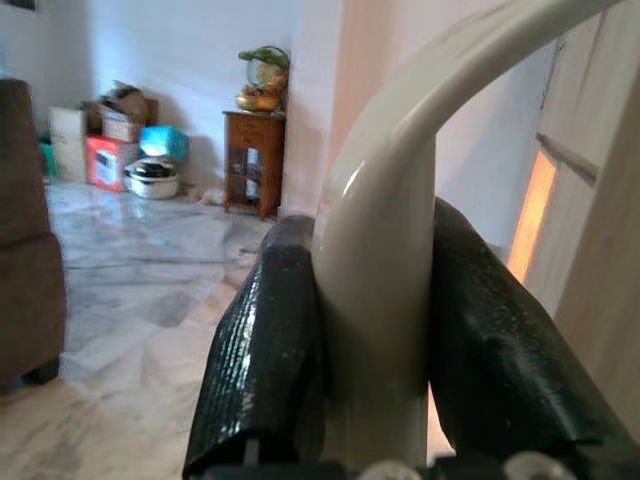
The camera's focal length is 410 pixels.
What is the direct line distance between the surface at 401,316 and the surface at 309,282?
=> 16 mm
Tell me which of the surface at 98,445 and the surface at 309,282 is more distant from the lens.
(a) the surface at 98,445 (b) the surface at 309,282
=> a
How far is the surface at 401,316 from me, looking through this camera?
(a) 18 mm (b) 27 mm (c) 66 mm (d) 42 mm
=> c
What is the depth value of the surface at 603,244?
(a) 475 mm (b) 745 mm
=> a
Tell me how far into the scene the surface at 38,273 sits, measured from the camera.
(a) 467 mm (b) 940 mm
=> b
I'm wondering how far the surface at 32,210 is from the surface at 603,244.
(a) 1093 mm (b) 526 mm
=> a
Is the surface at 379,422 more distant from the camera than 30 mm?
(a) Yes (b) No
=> a
